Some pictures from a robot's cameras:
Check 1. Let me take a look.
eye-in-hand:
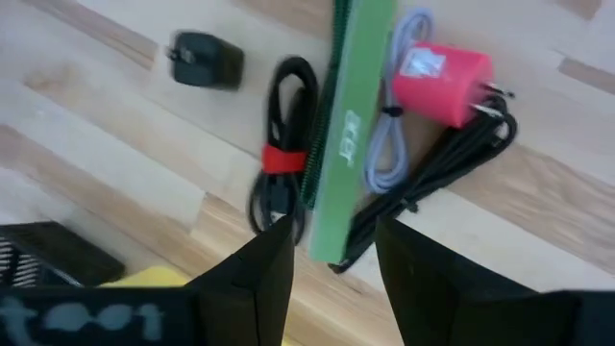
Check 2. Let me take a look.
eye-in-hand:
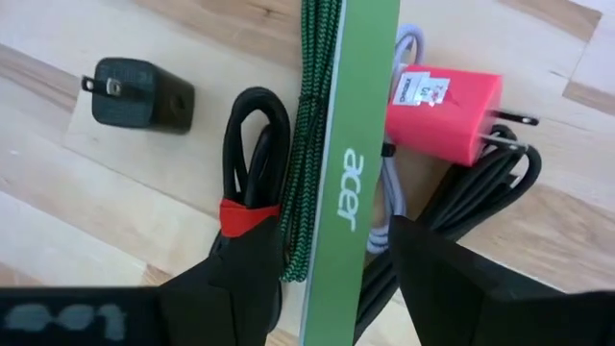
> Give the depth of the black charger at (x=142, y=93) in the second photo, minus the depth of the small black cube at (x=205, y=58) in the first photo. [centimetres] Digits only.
-4.5
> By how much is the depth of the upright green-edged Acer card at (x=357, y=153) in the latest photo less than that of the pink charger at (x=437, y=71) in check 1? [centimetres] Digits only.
7.0
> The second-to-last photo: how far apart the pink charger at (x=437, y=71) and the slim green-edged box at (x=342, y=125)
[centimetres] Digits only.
6.6
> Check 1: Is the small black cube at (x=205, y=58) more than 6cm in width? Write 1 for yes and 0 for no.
0
